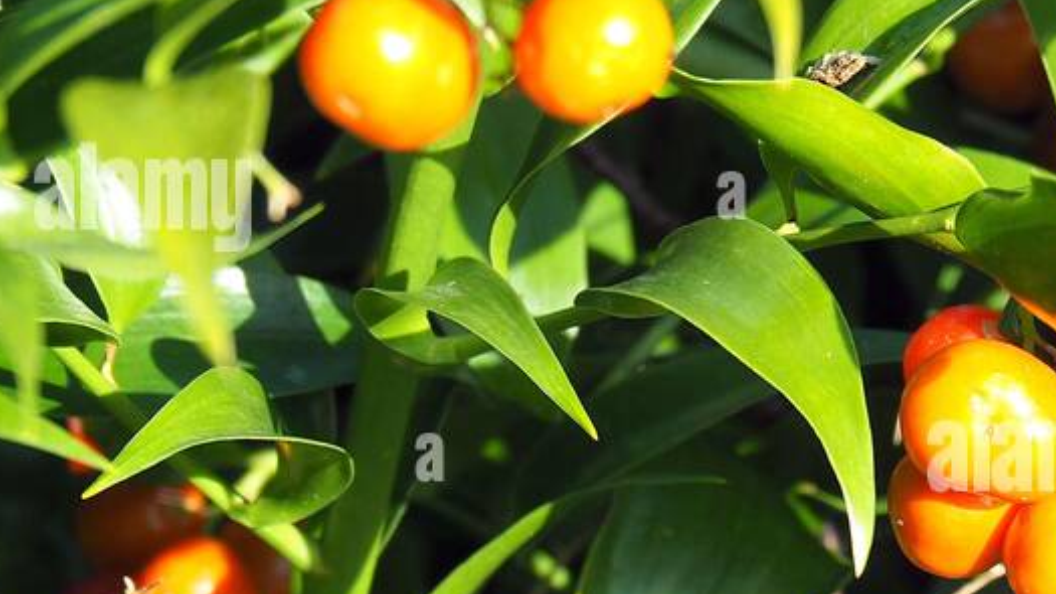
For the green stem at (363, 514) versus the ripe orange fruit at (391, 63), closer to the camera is the ripe orange fruit.
